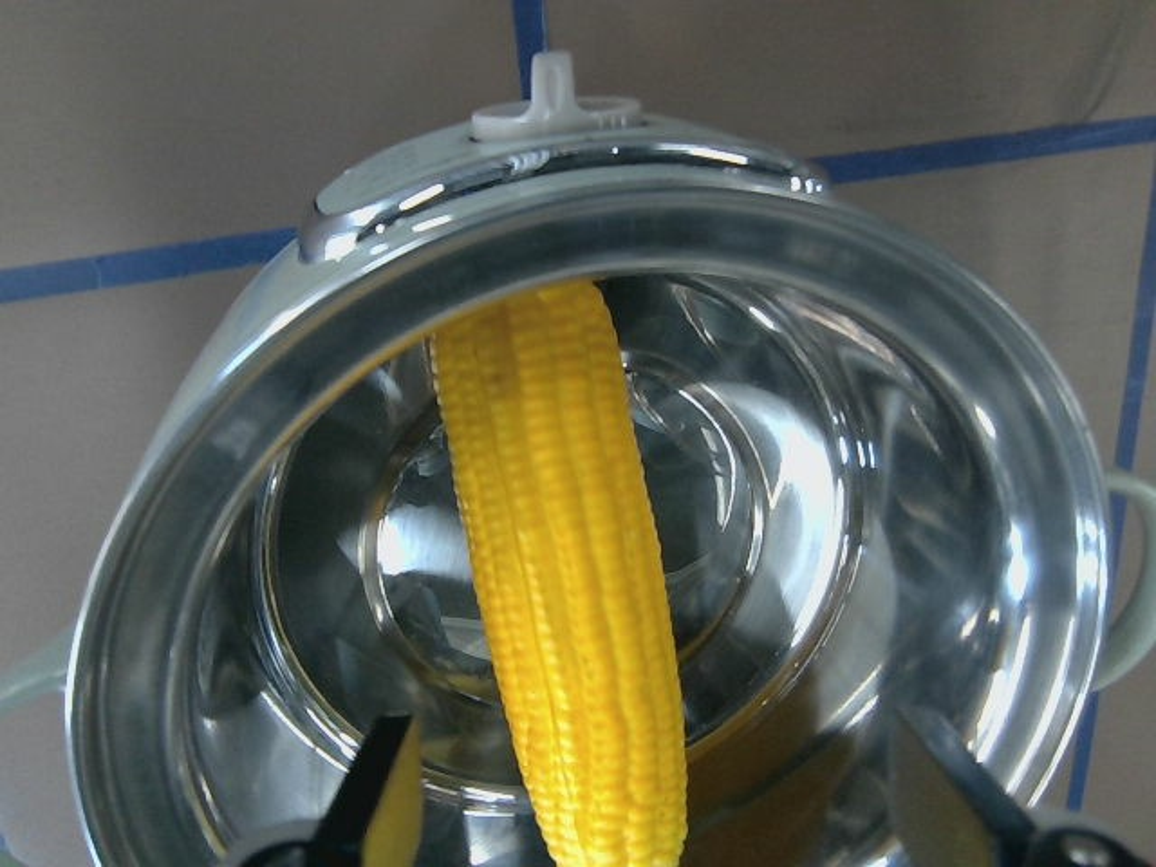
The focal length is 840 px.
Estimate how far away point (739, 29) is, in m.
0.271
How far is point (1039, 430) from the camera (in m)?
0.188
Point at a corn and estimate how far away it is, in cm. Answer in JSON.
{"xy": [531, 387], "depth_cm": 19.4}
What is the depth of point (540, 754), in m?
0.229
